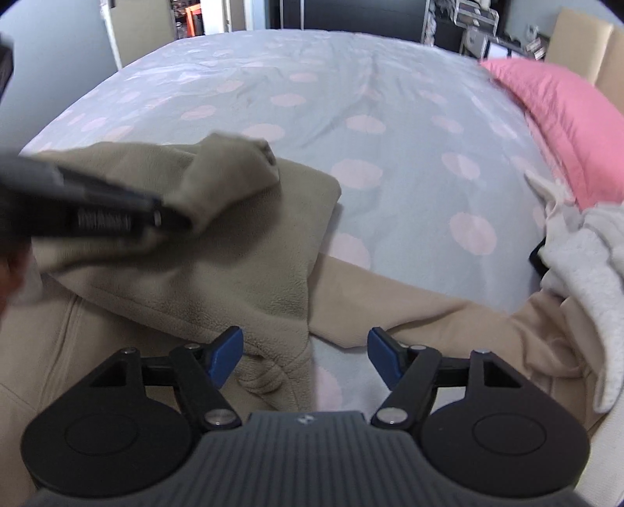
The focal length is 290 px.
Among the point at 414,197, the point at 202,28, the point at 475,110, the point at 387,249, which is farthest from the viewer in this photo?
the point at 202,28

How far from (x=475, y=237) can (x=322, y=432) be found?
347mm

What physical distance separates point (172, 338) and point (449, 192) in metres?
0.38

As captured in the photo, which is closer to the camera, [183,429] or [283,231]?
[183,429]

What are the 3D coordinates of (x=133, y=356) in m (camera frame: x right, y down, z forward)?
(-0.055, 0.030, 0.077)

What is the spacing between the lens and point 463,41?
1.38m

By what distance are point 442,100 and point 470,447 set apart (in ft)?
2.42

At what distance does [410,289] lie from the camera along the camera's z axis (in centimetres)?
26.0

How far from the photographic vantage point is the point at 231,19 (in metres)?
2.53

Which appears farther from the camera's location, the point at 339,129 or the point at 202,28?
the point at 202,28

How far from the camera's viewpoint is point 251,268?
220 millimetres

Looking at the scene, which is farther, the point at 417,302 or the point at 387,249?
the point at 387,249

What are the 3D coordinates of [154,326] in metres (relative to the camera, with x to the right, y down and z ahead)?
(-0.118, 0.049, 0.199)

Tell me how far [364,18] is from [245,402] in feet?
7.67

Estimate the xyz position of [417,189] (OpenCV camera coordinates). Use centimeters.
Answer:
(14.9, -9.9, 36.8)

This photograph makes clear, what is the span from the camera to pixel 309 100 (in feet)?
1.71

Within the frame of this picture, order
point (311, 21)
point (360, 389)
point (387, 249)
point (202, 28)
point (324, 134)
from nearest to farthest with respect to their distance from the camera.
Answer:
point (360, 389)
point (387, 249)
point (324, 134)
point (311, 21)
point (202, 28)

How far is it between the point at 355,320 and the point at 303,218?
0.324 feet

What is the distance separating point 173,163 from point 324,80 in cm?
51.1

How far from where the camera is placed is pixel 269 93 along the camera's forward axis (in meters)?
0.55

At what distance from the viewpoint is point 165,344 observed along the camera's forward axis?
21.7 centimetres

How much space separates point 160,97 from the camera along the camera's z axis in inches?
22.65

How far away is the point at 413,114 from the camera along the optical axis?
50.2 cm
